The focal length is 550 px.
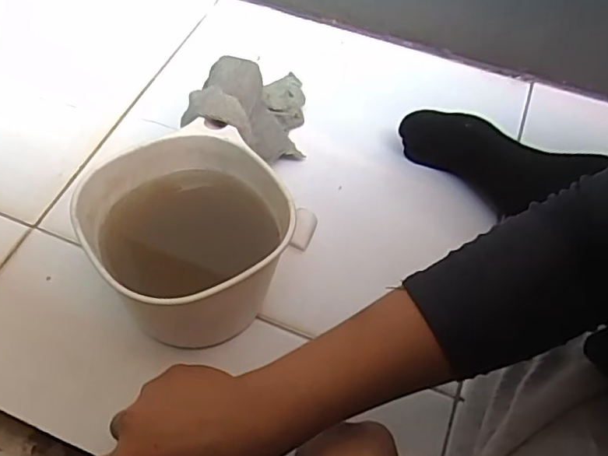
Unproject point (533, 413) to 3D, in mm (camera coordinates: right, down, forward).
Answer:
(142, 115, 352)

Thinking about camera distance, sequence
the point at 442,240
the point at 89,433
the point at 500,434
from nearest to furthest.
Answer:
the point at 500,434 → the point at 89,433 → the point at 442,240

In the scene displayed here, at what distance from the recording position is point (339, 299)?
0.49 m

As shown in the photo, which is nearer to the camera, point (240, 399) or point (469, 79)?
point (240, 399)

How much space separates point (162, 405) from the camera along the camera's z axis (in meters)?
0.33

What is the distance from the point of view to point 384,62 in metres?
0.69

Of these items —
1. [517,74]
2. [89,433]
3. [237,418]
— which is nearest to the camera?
[237,418]

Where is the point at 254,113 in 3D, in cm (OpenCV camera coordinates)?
(-4.4, -10.3, 49.3)

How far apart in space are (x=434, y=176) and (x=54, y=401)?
1.324 ft

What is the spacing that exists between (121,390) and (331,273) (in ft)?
0.67

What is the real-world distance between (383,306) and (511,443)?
0.385 feet

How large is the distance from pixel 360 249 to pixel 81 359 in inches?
10.35

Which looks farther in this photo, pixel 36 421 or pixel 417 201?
pixel 417 201

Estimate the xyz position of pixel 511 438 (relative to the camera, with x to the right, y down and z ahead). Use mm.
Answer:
(127, 129, 346)

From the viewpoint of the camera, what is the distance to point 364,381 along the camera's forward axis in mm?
313

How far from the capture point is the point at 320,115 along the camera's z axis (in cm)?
78.6

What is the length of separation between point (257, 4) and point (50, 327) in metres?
0.47

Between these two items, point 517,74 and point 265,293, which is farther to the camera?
point 517,74

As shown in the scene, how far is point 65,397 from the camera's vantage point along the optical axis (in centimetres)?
41.9

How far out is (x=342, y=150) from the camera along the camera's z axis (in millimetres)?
576

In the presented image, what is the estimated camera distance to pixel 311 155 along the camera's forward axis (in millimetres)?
559

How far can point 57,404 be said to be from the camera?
41.5 centimetres

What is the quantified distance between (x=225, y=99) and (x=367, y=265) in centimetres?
19.8
